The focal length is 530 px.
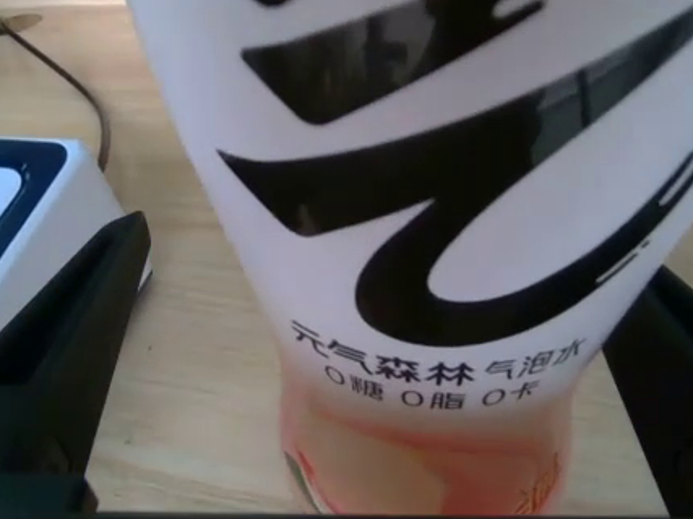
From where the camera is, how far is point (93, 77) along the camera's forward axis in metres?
0.297

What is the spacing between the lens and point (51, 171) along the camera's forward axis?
0.494 feet

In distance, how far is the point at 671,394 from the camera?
0.088 m

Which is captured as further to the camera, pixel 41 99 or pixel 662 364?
pixel 41 99

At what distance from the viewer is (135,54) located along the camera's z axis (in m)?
0.309

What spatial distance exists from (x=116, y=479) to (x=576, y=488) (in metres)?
0.127

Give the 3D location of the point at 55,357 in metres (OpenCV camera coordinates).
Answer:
(-0.043, 0.015, 0.077)

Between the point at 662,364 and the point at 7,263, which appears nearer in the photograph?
the point at 662,364

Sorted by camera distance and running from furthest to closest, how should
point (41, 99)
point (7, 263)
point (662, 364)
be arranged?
point (41, 99), point (7, 263), point (662, 364)

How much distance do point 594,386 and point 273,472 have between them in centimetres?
9.4

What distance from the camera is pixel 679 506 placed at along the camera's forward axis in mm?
87

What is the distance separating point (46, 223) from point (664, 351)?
0.148m

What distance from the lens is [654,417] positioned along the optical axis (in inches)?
3.64

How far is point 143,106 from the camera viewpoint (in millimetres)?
270

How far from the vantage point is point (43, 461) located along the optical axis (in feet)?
0.231

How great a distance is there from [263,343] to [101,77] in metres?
0.216

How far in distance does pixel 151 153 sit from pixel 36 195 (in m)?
0.097

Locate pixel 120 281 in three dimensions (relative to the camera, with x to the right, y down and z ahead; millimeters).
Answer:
(-43, 4, 99)

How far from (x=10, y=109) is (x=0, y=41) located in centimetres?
10.4

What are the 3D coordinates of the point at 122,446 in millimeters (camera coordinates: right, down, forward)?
(-68, 57, 158)

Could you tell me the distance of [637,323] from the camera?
0.098 m

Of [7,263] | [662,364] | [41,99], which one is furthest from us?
[41,99]
